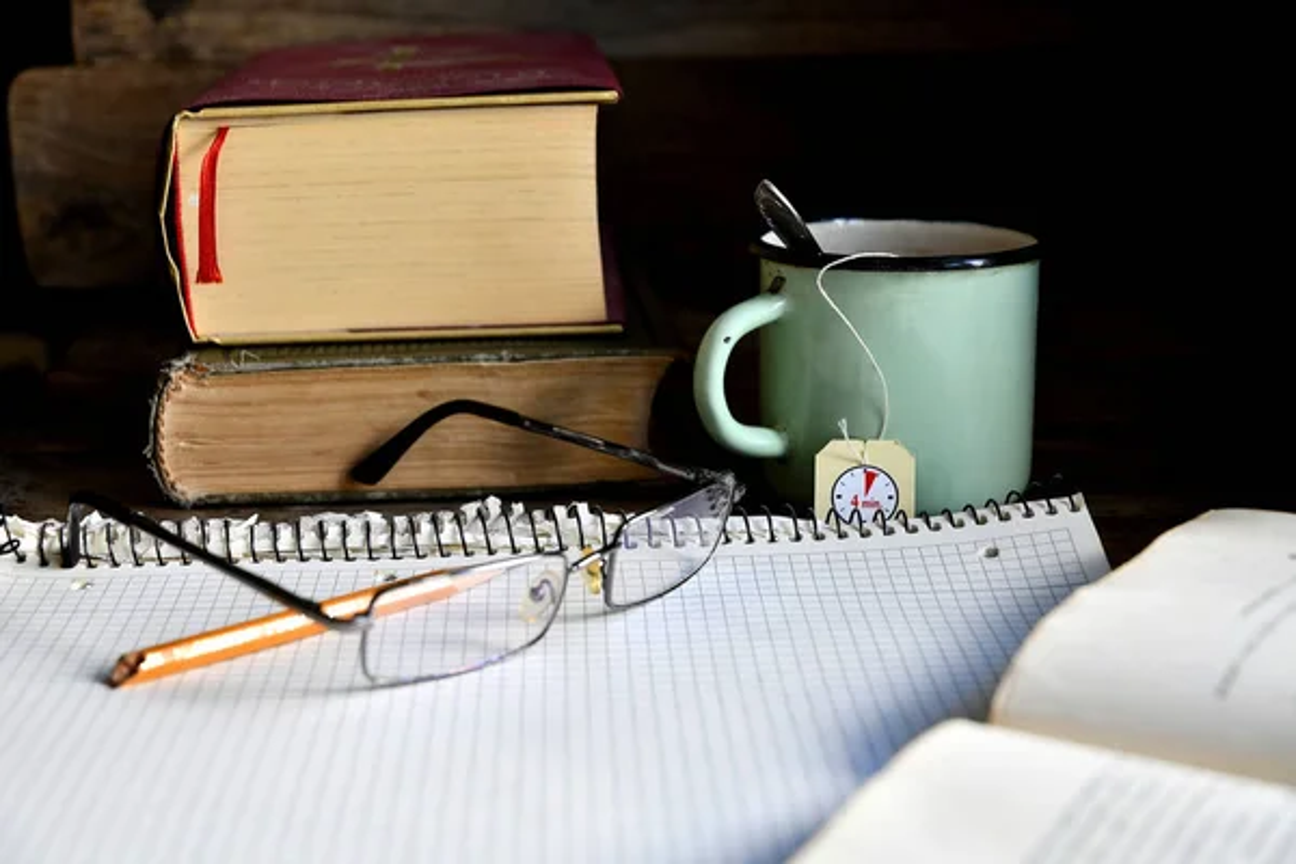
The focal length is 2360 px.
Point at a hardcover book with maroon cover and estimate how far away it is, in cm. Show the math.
Position in the image: (394, 193)
Opposite edges: (165, 219), (592, 171)
Apparent size = sqrt((592 - 165)^2 + (219 - 171)^2) = 430 px
Actual size ≈ 13.2 cm
Depth = focal length * actual size / apparent size = 2360 * 13.2 / 430 = 72.4 cm
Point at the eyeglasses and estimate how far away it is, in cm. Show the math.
Position in the image: (484, 588)
Opposite edges: (63, 562), (718, 543)
Apparent size = sqrt((718 - 63)^2 + (562 - 543)^2) = 655 px
Actual size ≈ 16.8 cm
Depth = focal length * actual size / apparent size = 2360 * 16.8 / 655 = 60.5 cm
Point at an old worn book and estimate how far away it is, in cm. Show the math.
Position in the image: (396, 383)
Opposite edges: (150, 435), (685, 387)
Apparent size = sqrt((685 - 150)^2 + (435 - 387)^2) = 537 px
Actual size ≈ 16.3 cm
Depth = focal length * actual size / apparent size = 2360 * 16.3 / 537 = 71.6 cm
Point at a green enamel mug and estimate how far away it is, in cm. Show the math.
Position in the image: (888, 357)
Opposite edges: (694, 370), (1035, 344)
Apparent size = sqrt((1035 - 694)^2 + (370 - 344)^2) = 342 px
Actual size ≈ 9.9 cm
Depth = focal length * actual size / apparent size = 2360 * 9.9 / 342 = 68.3 cm
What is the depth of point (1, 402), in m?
0.822
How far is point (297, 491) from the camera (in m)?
0.720
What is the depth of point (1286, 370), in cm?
84.2
